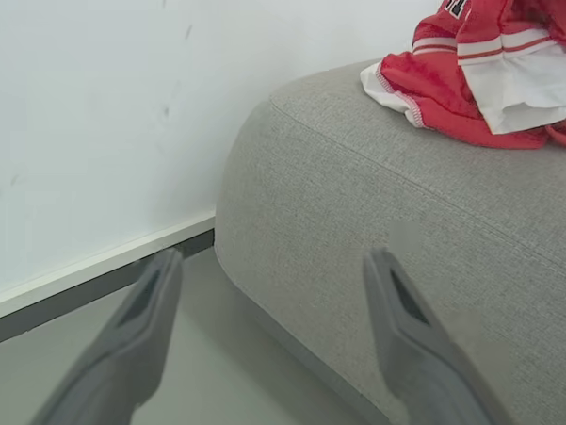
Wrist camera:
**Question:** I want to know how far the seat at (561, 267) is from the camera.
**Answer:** About 324 millimetres

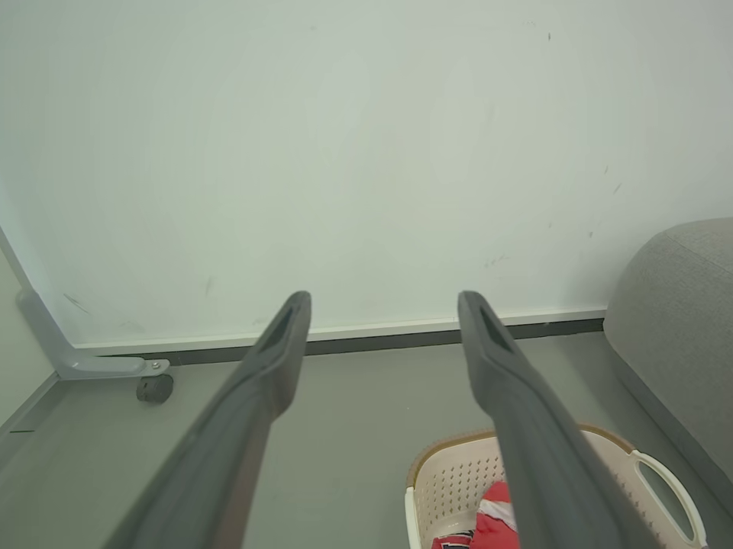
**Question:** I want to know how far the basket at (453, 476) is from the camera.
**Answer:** About 476 millimetres

